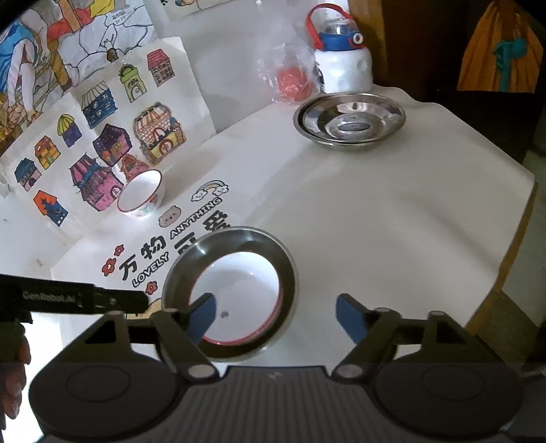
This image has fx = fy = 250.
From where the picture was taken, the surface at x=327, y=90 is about 0.43 m away.
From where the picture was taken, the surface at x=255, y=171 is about 0.36 m away.
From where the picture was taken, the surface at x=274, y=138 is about 0.39 m away.
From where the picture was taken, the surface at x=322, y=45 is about 0.35 m away.
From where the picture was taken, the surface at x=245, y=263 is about 0.23 m away.
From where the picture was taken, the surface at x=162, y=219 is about 0.35 m away.
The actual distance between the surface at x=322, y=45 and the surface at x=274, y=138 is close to 0.20 m.
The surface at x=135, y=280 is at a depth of 0.30 m.
